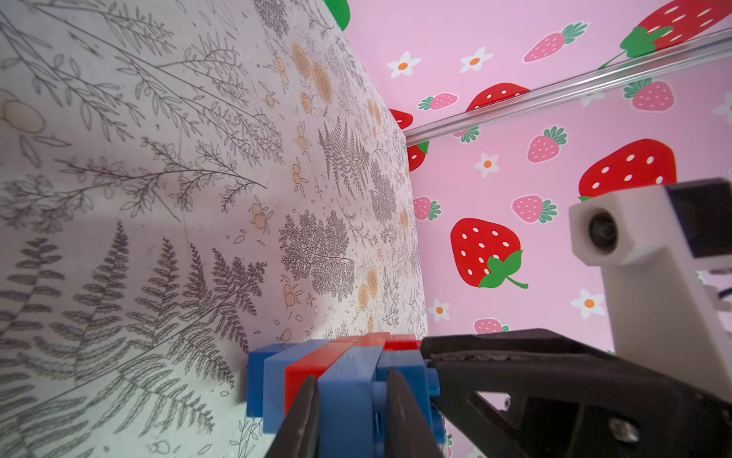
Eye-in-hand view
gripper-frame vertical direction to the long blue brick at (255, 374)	down
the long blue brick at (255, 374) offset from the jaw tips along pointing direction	3.6 cm
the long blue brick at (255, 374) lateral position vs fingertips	left 5.8 cm
